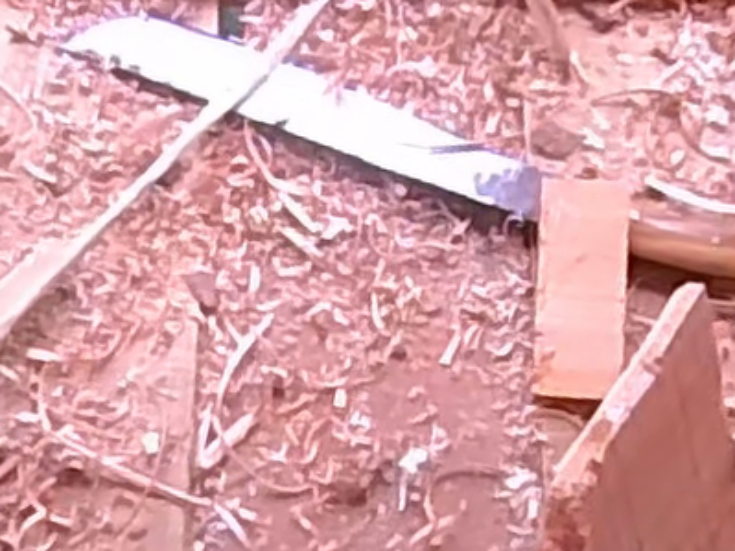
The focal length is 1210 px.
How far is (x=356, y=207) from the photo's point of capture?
2.264ft

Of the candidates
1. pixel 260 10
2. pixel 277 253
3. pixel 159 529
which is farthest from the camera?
pixel 260 10

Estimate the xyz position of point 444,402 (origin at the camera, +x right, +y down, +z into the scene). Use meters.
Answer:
(0.041, 0.068, 0.648)

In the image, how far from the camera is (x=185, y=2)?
737 mm

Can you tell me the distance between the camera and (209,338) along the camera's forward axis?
0.65m

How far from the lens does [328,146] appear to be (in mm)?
699

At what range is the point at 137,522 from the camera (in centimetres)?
60.5

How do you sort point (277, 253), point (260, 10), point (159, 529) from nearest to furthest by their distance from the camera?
1. point (159, 529)
2. point (277, 253)
3. point (260, 10)

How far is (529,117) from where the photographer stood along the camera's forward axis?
28.35 inches

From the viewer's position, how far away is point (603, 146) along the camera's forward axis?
713 millimetres

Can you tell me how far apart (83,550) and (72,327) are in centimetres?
12.2

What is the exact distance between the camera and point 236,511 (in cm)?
61.6

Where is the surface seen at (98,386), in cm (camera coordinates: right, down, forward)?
(-14.4, 5.9, 63.7)

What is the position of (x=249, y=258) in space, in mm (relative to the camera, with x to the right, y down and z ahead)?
(-66, -9, 673)

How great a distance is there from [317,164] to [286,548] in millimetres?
220

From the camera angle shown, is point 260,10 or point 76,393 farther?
point 260,10

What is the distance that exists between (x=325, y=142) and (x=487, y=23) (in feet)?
0.43

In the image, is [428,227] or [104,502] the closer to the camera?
[104,502]

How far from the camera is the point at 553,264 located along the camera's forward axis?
2.143ft

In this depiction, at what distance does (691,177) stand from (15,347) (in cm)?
39.1

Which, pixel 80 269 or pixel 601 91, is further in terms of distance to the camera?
pixel 601 91

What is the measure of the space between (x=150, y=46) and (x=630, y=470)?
1.459 ft

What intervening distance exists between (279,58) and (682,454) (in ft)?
1.29
